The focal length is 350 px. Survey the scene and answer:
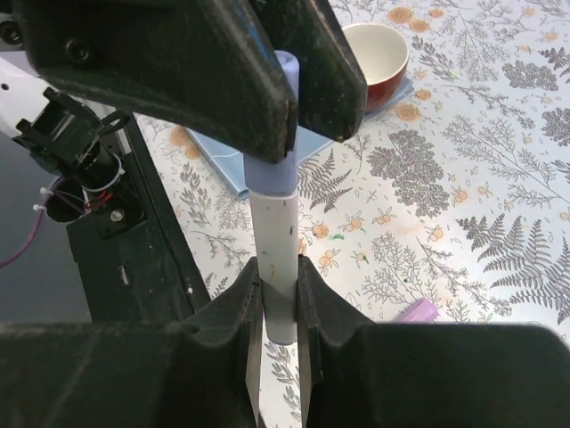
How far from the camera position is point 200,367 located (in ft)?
0.153

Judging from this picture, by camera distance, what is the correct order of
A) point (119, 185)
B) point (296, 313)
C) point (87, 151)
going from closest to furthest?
point (296, 313) → point (87, 151) → point (119, 185)

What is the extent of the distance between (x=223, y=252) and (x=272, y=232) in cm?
34.7

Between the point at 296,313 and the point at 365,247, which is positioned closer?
the point at 296,313

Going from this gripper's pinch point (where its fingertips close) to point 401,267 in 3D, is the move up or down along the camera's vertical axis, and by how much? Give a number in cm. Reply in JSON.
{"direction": "down", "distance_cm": 3.7}

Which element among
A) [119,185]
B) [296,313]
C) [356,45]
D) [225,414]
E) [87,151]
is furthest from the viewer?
[119,185]

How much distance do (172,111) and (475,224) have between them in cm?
40.2

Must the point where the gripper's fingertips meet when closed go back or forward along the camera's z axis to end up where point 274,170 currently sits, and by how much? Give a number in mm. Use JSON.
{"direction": "back", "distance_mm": 62}

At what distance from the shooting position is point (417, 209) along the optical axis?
16.57 inches

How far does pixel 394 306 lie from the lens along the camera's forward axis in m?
0.379

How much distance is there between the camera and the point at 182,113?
0.281 feet

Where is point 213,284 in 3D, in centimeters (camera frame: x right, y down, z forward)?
(-8.7, 8.1, 42.2)

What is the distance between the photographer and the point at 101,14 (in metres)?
0.086

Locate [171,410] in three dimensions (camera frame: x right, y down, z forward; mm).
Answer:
(-12, 20, 37)

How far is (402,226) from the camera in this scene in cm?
41.5

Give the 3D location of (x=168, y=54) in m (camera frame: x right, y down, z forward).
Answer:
(-0.027, -0.038, 0.080)

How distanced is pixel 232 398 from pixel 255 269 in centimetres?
6.2

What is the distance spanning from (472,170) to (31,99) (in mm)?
511

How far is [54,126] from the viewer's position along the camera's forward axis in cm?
38.5

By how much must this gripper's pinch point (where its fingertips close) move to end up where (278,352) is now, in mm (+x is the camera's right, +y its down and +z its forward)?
(-6, 127, 229)

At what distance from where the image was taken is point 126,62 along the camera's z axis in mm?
92

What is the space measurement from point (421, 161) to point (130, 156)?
421 mm

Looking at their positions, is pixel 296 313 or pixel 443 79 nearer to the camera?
pixel 296 313

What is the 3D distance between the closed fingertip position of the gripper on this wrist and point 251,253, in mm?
285

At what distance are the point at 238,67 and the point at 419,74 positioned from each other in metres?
0.520

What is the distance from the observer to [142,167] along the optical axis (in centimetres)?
51.9

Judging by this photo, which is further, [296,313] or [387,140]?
[387,140]
